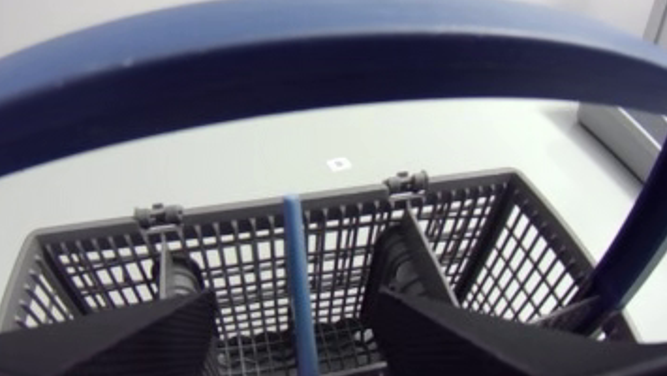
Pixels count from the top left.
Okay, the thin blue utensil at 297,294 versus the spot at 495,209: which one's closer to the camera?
The thin blue utensil at 297,294 is nearer.
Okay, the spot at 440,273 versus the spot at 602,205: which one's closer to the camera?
The spot at 440,273 is nearer.
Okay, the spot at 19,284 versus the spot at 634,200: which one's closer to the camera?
The spot at 19,284 is nearer.
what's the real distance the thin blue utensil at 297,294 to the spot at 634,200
I get 412 millimeters.
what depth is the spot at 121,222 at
Around 150 millimeters.
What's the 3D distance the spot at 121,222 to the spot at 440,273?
~124 millimeters
